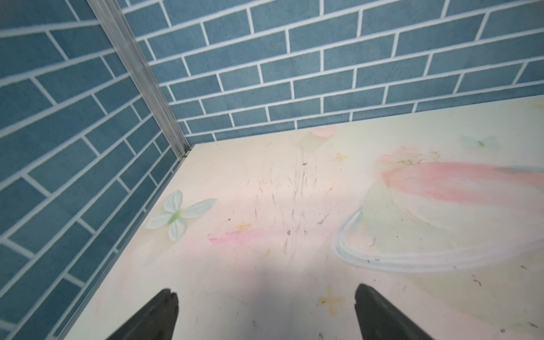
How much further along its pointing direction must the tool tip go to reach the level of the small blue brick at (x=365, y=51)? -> roughly 34 centimeters
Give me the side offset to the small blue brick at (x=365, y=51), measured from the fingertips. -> right 18 centimeters
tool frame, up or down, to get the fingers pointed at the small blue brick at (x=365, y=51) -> up
